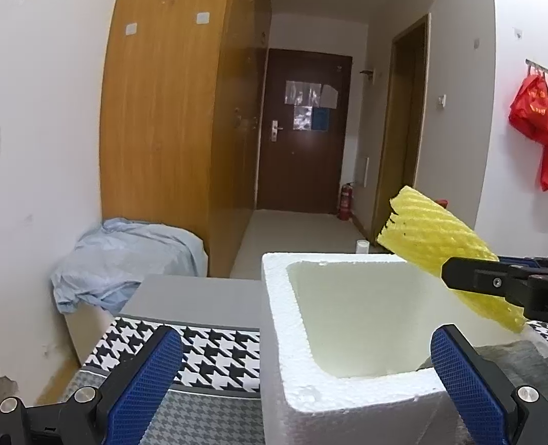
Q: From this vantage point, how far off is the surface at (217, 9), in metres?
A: 1.17 metres
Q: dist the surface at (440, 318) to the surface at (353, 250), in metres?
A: 2.64 metres
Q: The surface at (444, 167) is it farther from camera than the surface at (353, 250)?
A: no
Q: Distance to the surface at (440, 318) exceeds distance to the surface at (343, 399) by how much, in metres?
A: 0.13 metres
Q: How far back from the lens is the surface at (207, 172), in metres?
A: 1.38 metres
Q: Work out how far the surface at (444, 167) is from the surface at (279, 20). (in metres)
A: 2.96 metres
